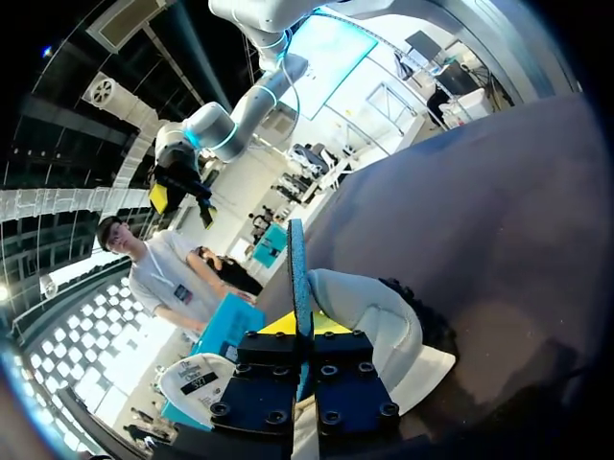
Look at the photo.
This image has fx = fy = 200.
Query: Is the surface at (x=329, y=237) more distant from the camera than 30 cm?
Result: yes
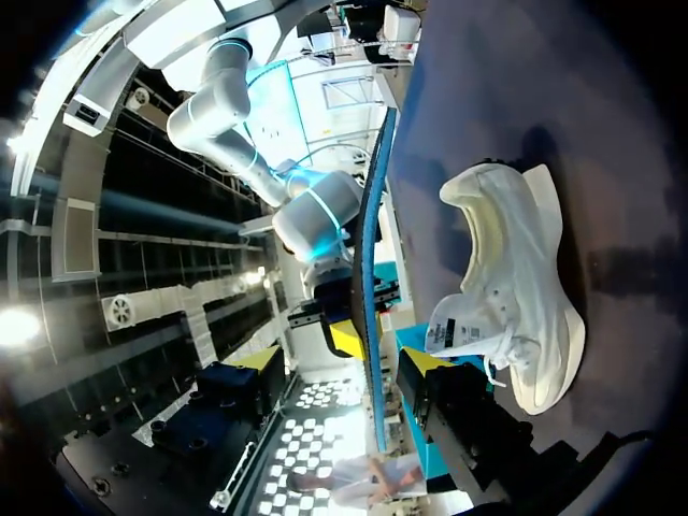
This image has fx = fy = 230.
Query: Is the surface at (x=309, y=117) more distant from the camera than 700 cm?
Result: no
